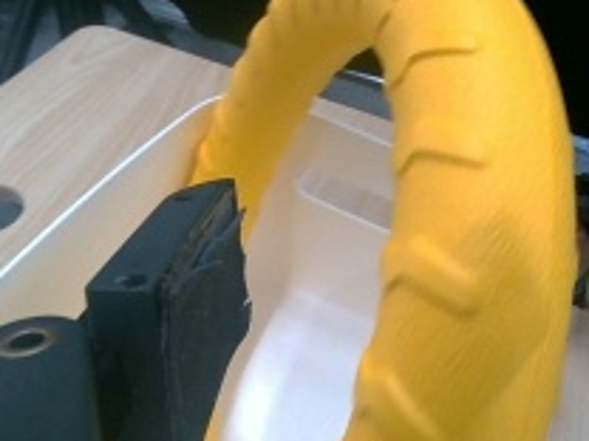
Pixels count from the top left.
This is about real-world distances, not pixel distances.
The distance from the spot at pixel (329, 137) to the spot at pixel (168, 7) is 146.4 cm.
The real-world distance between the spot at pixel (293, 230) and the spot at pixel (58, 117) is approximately 26.7 cm.
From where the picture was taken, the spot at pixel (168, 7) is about 168.0 cm away.
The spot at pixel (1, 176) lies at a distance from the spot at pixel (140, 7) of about 130.4 cm.
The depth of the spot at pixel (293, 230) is 41.4 cm.
